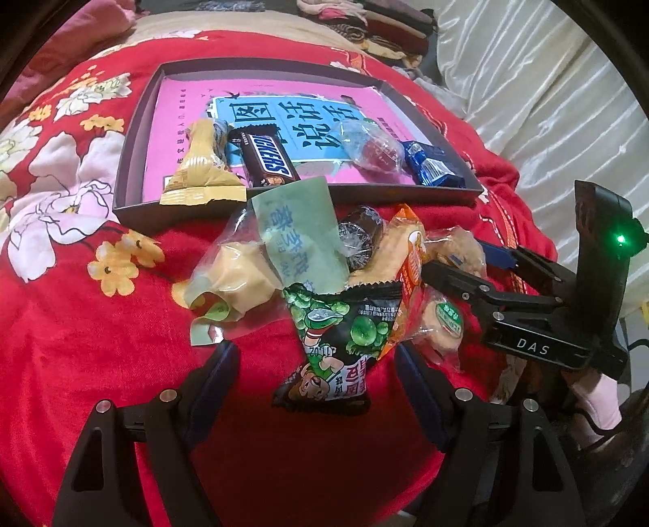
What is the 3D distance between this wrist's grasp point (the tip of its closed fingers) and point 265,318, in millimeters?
33

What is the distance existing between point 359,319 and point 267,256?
49 millimetres

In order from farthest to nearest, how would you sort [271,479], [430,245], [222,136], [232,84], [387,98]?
[387,98] > [232,84] > [430,245] > [222,136] > [271,479]

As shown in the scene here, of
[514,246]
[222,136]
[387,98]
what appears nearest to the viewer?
[222,136]

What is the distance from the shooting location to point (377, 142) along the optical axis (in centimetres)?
16.3

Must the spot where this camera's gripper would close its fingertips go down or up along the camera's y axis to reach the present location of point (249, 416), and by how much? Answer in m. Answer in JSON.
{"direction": "down", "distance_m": 0.027}

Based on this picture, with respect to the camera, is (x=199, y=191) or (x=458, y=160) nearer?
(x=199, y=191)

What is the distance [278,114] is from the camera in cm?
19.5

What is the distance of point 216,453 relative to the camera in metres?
0.082

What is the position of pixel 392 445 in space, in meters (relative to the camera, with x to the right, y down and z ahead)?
(0.040, 0.092, 0.110)

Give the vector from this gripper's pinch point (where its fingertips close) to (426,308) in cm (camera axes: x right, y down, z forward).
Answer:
(6.5, -1.6, 1.0)

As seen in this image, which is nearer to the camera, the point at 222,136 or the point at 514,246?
the point at 222,136

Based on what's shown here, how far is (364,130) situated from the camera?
16.4 cm

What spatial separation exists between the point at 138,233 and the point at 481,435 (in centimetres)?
15.6

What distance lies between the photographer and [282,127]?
0.612ft

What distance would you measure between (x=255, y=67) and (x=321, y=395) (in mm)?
325

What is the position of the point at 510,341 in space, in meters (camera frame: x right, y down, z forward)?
(0.104, 0.035, 0.104)

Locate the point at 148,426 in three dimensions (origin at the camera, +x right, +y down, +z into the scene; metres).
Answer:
(-0.050, 0.044, 0.051)

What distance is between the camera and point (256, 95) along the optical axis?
202mm

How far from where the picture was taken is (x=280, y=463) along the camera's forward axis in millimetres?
90

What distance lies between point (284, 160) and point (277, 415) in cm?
14.2

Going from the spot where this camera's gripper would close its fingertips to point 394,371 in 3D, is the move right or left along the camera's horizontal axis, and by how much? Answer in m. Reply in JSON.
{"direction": "right", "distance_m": 0.043}

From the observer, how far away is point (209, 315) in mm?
108

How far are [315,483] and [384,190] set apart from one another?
6.70 inches

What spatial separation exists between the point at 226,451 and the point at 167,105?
26.3 centimetres

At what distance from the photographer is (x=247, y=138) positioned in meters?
0.142

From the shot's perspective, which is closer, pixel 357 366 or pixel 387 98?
pixel 357 366
